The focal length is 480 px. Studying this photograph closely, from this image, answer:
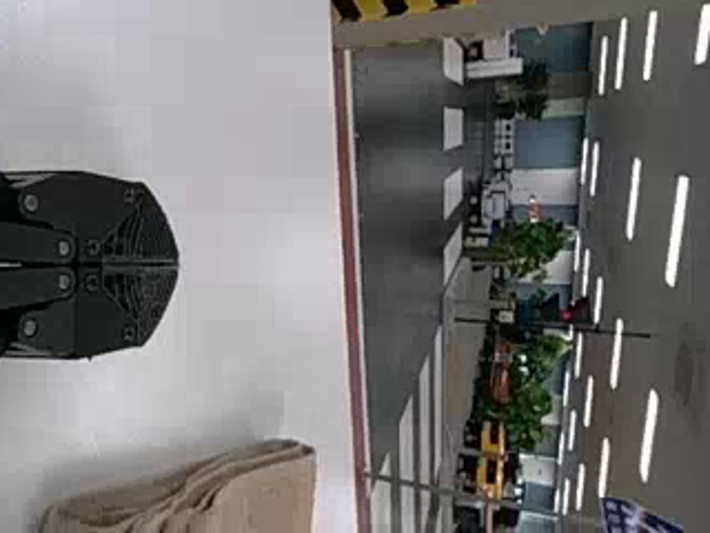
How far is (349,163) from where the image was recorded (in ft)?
9.742

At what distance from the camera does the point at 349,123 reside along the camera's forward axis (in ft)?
9.614

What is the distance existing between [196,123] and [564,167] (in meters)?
14.611

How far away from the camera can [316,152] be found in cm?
43.3

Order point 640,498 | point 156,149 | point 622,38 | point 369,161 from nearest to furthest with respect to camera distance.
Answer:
point 156,149
point 369,161
point 640,498
point 622,38

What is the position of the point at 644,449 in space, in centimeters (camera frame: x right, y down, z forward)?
(367.6, 233.1, 620.6)

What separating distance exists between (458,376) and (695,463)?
3.944 m

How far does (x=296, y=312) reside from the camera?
1.360 feet

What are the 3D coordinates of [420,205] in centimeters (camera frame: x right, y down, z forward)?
(68.1, -64.2, 508.8)

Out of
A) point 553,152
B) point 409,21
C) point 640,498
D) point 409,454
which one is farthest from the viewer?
point 553,152

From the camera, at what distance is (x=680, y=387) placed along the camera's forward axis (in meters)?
5.263

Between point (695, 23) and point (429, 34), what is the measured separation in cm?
480.7

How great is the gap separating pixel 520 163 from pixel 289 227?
14458 mm

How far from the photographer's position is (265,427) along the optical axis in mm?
376

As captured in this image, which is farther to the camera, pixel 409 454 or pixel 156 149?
pixel 409 454

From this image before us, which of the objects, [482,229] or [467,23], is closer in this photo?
[467,23]

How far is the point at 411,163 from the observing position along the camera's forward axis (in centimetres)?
464.3

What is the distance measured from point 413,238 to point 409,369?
4.395 ft

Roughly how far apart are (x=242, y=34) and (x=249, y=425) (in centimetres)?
27.5

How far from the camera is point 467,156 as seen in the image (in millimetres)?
8592

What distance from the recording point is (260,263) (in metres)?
0.355

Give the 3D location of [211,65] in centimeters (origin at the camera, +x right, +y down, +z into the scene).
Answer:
(-8.7, -12.2, 28.8)
